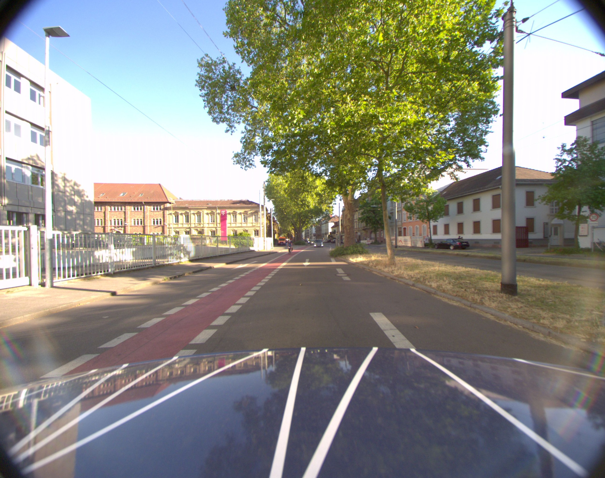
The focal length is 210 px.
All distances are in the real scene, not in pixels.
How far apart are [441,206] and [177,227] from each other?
56.8 metres

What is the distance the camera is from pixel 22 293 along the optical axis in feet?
22.0

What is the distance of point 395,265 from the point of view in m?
9.76

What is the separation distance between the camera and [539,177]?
27158 millimetres

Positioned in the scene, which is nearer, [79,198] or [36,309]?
[36,309]

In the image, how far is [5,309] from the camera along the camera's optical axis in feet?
17.9

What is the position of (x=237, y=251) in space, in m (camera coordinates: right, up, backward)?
(-7.44, -1.13, -23.80)

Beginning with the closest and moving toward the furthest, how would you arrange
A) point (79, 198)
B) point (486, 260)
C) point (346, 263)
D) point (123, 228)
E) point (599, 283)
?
point (599, 283), point (346, 263), point (486, 260), point (79, 198), point (123, 228)

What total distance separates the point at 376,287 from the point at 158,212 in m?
61.0

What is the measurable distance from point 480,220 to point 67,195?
54.9 m

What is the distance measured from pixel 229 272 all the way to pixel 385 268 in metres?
8.26

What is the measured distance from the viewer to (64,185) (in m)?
26.3

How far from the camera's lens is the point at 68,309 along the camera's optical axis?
18.3 feet

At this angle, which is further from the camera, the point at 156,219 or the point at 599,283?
the point at 156,219

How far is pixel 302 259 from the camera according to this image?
17.6m

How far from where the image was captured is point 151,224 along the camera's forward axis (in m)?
53.1

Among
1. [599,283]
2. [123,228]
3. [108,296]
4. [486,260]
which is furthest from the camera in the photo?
[123,228]

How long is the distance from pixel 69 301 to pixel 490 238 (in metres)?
39.2

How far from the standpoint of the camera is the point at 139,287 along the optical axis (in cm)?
797

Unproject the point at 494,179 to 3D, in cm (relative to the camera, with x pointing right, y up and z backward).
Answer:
(2667, 865, -2977)

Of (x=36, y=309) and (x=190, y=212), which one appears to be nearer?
(x=36, y=309)

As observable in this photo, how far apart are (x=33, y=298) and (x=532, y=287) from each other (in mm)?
14539

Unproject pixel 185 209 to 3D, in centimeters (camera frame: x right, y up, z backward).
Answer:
(-2992, 811, -5365)
